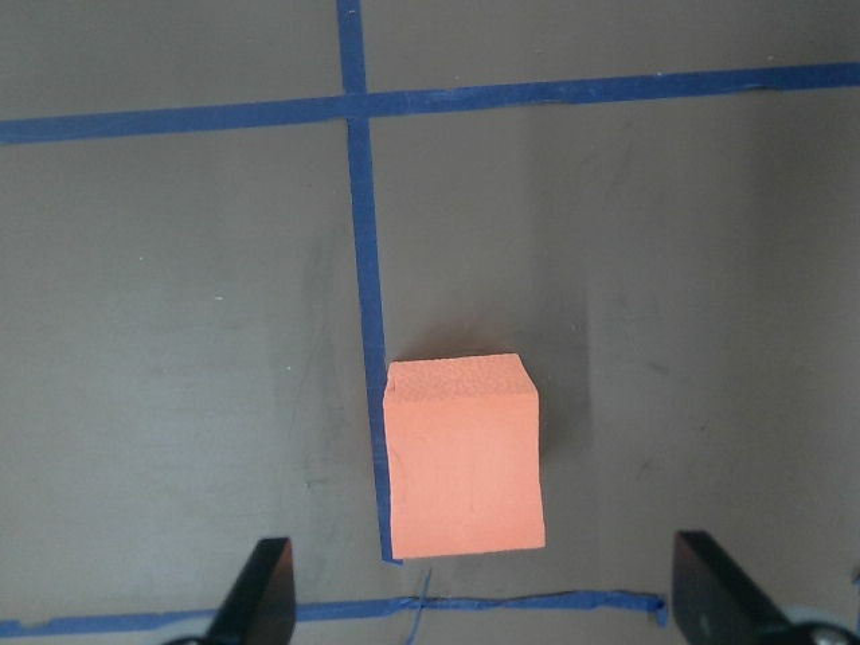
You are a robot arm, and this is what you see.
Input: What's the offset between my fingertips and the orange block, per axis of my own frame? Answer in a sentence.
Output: The displacement from the fingertips to the orange block in the end-effector frame is 0.2 centimeters to the left, 1.5 centimeters up and 7.7 centimeters forward.
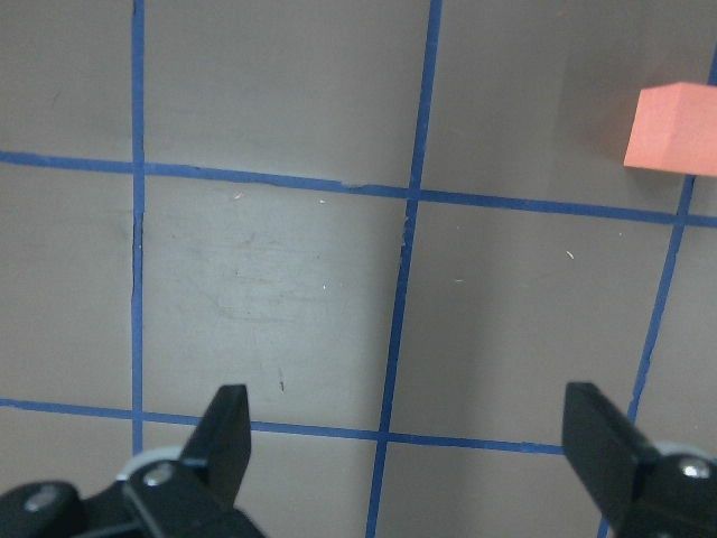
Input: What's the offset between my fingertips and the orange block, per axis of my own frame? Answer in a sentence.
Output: The displacement from the fingertips to the orange block in the end-effector frame is 21.2 centimeters to the right, 8.6 centimeters up and 25.9 centimeters forward.
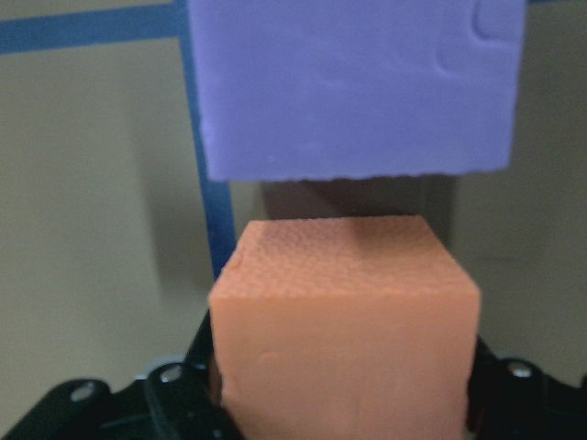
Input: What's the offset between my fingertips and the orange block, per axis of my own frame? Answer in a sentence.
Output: The displacement from the fingertips to the orange block in the end-effector frame is 0.0 centimeters to the right, 2.8 centimeters up and 5.6 centimeters back.
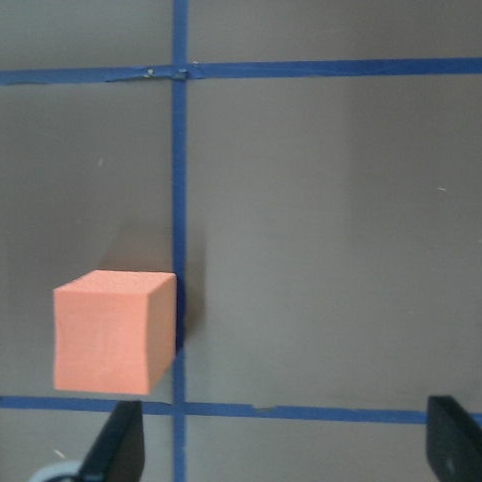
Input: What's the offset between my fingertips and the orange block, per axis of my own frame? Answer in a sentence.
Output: The displacement from the fingertips to the orange block in the end-effector frame is 9.0 centimeters to the left, 0.3 centimeters up and 11.3 centimeters forward.
